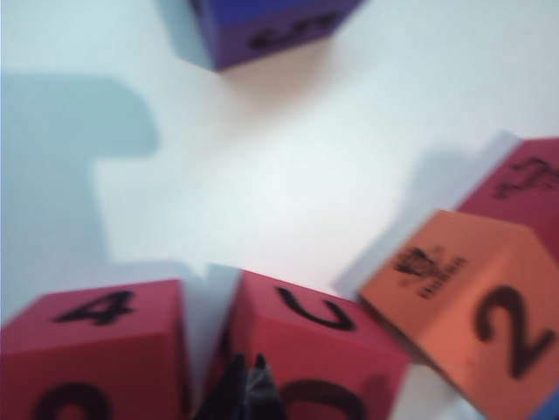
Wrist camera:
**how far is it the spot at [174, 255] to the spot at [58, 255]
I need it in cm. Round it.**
about 4 centimeters

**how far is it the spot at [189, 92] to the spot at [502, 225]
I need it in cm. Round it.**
about 12 centimeters

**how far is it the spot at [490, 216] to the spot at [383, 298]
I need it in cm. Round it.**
about 5 centimeters

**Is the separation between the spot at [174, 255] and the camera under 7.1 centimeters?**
no

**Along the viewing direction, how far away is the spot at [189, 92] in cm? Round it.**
about 15 centimeters

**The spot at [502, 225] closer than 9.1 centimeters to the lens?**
no

